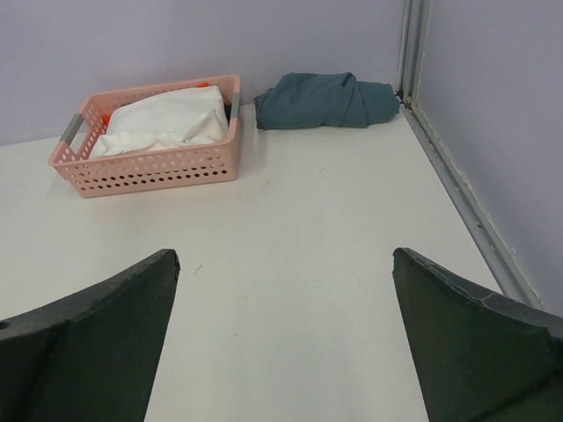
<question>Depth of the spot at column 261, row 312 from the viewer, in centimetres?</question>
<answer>Close to 45.5 centimetres.</answer>
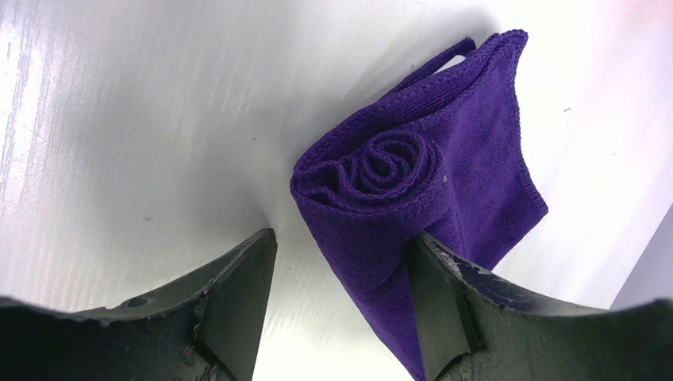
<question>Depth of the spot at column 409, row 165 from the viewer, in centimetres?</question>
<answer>Close to 14.3 centimetres.</answer>
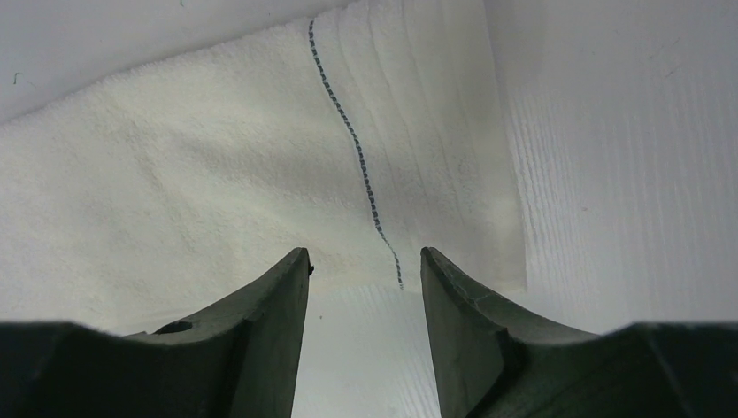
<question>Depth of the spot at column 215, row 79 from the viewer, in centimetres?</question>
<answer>Close to 20.6 centimetres.</answer>
